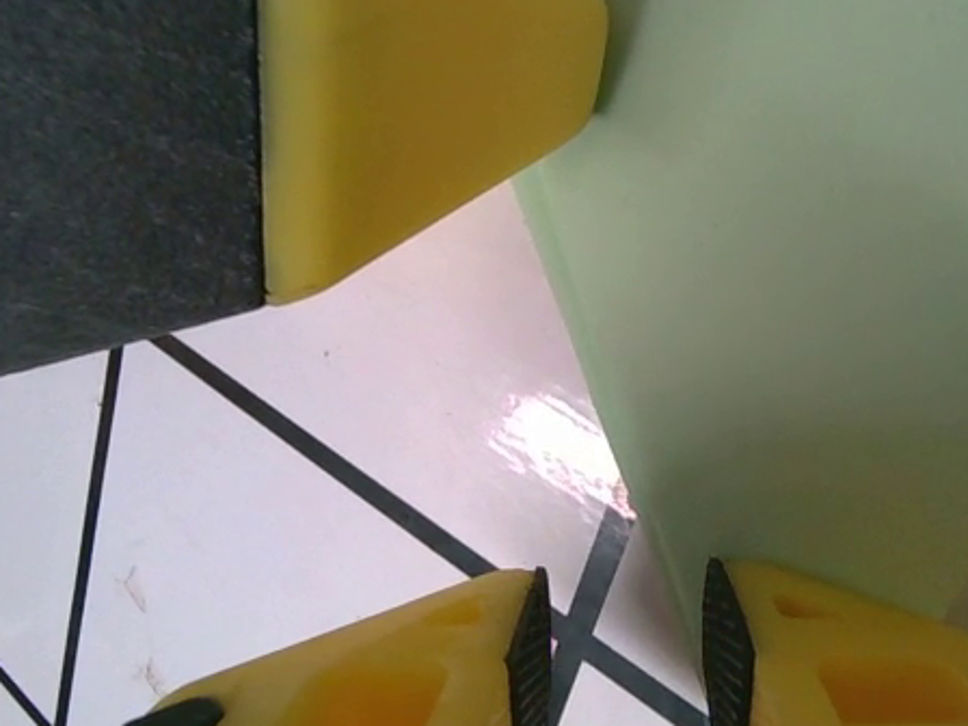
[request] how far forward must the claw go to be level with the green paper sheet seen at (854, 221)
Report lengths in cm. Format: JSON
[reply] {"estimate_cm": 1.1}
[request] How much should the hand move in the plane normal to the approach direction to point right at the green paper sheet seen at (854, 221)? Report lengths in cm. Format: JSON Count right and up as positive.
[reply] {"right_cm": 2.2, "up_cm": 4.1}
